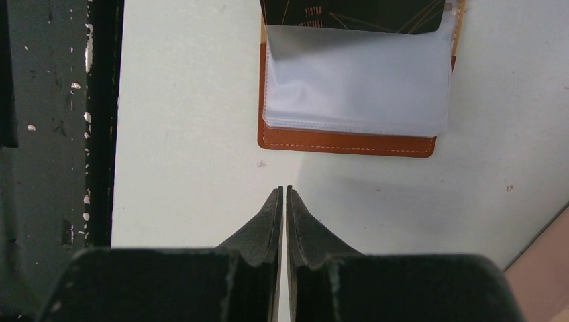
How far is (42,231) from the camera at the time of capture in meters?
0.187

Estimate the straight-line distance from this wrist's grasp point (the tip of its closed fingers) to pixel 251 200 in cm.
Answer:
4.3

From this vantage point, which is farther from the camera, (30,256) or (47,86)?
(30,256)

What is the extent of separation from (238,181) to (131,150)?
66 millimetres

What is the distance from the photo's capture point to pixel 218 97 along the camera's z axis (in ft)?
0.534

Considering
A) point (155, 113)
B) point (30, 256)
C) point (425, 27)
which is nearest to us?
point (425, 27)

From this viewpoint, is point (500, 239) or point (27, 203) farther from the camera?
point (500, 239)

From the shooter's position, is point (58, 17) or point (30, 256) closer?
point (58, 17)

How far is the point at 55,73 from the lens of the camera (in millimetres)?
154

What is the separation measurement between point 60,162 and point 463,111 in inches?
9.48

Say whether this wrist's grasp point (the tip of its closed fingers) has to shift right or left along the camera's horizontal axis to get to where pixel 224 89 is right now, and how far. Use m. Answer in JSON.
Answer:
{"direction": "left", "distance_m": 0.033}

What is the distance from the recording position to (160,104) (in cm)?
16.3

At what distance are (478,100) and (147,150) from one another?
0.197m

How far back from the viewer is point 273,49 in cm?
14.4

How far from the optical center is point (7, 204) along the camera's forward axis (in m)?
0.180

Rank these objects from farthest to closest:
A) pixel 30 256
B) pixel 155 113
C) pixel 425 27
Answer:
pixel 30 256 > pixel 155 113 > pixel 425 27

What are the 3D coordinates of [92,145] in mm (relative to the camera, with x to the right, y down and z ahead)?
(-115, -9, 170)

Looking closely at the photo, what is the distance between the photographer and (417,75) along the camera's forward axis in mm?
150

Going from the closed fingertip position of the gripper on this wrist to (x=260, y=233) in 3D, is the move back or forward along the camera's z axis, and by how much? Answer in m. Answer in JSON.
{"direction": "back", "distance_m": 0.062}

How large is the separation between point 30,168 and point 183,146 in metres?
0.094

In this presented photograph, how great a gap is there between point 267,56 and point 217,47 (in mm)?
29

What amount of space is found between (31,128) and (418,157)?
228 millimetres

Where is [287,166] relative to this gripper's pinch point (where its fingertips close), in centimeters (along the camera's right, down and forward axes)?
(0.2, -1.3, 2.9)

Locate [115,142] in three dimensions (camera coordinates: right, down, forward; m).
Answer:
(-0.102, -0.011, 0.171)

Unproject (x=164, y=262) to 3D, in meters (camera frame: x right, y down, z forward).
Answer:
(-0.014, 0.011, 0.032)

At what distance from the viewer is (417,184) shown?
0.184m

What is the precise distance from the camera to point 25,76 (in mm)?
155
